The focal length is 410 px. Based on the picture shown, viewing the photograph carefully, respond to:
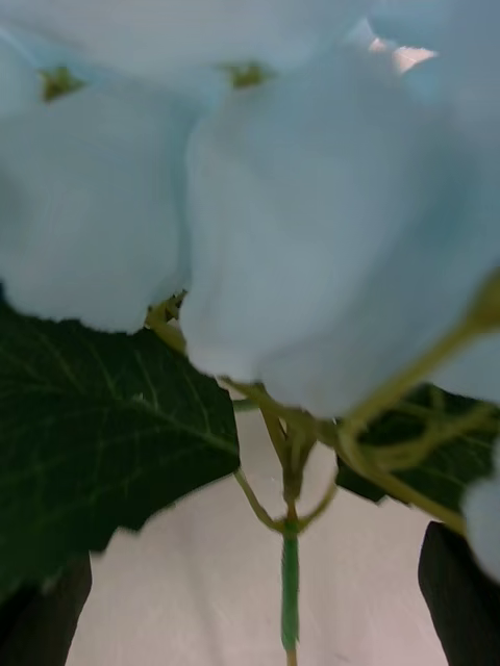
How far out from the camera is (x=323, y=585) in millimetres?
145

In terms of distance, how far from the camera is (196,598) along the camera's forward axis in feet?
0.480

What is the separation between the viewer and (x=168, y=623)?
14.5cm

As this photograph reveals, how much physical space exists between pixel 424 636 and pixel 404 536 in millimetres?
33

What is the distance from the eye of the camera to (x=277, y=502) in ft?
0.492

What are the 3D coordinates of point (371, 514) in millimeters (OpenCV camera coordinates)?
(46, 65, 147)

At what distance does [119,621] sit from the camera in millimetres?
146

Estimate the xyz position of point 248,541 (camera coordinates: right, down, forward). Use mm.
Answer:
(1, 76, 148)

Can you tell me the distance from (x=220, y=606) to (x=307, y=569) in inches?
1.34

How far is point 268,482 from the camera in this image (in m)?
0.151

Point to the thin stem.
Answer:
(291, 583)

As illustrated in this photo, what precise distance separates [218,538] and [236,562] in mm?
11

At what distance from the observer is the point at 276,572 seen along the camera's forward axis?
0.146 m

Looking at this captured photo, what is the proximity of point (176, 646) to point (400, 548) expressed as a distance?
0.087 m

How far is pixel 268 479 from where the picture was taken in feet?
0.496
